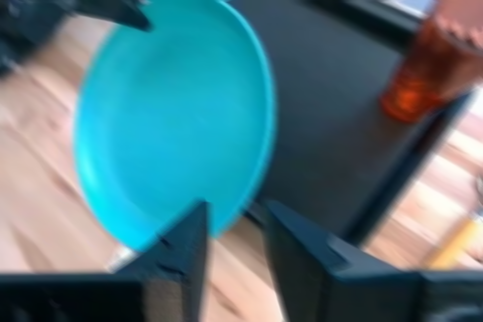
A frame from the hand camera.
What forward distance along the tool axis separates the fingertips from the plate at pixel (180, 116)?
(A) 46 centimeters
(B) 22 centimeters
B
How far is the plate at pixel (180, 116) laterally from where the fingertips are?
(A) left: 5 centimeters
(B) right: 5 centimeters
A
